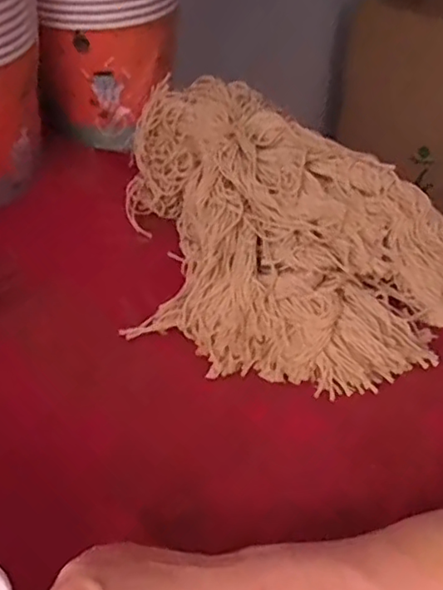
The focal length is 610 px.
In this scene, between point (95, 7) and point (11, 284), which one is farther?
point (95, 7)

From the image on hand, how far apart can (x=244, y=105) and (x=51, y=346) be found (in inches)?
11.54

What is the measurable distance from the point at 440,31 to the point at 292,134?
0.886m

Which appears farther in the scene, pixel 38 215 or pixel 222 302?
pixel 38 215

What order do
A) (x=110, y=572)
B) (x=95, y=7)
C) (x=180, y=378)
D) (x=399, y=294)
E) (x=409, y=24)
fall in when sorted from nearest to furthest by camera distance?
(x=110, y=572), (x=180, y=378), (x=399, y=294), (x=95, y=7), (x=409, y=24)

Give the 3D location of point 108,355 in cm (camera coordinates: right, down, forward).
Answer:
(-8.3, 4.4, 44.7)

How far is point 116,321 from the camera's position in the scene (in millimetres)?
471

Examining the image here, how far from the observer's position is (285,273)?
0.454 metres

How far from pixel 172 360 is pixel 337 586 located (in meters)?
0.218

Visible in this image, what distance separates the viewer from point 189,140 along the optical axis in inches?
21.42

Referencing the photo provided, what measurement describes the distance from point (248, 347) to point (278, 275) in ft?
0.205

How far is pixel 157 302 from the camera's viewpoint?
0.484m

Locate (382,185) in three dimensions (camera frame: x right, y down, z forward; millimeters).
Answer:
(133, -90, 500)

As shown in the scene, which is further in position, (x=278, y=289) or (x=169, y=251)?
(x=169, y=251)

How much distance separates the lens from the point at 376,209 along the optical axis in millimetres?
495

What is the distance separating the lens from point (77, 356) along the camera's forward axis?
1.465ft

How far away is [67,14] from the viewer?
559 mm

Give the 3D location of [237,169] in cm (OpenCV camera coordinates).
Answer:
(1.3, -10.2, 49.5)

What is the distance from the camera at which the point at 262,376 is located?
17.00 inches

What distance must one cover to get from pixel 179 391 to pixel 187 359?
0.027 metres

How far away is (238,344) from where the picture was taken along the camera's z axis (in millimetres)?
430

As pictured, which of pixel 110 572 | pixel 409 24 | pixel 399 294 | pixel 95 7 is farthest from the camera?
pixel 409 24
